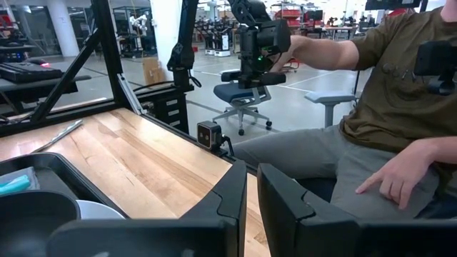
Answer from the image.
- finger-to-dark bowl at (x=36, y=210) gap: 10 in
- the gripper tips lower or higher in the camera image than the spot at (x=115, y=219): higher
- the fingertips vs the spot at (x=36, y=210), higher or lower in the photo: higher
